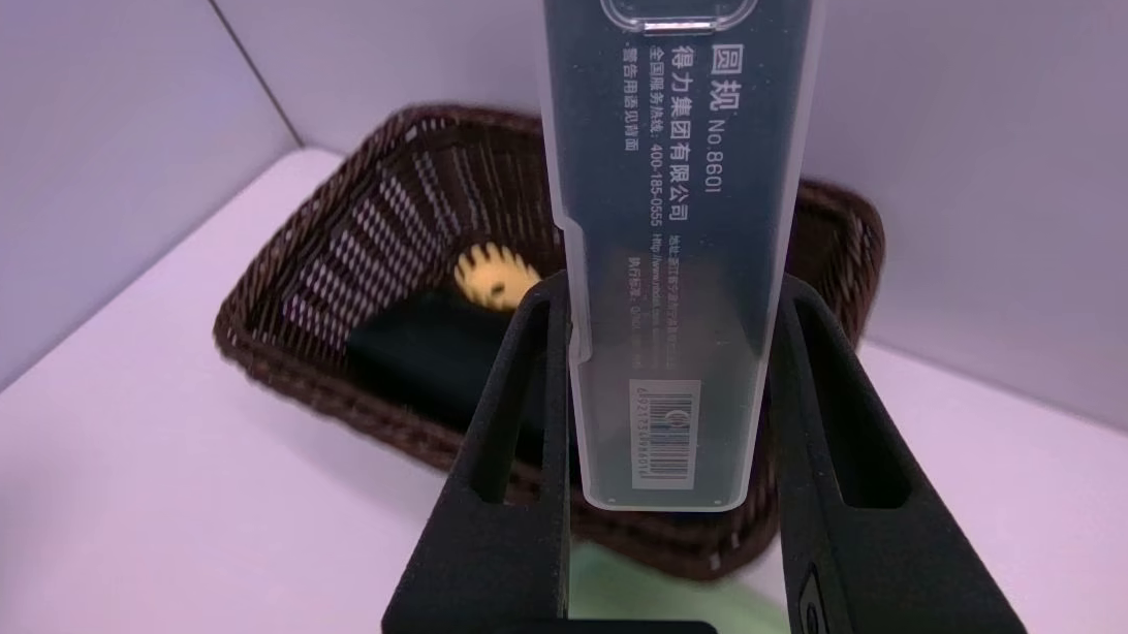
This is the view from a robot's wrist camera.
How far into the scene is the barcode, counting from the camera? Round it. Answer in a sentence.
The camera's distance to the barcode comes out to 12 centimeters.
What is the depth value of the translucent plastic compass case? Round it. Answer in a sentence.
The depth at the translucent plastic compass case is 8 centimeters.
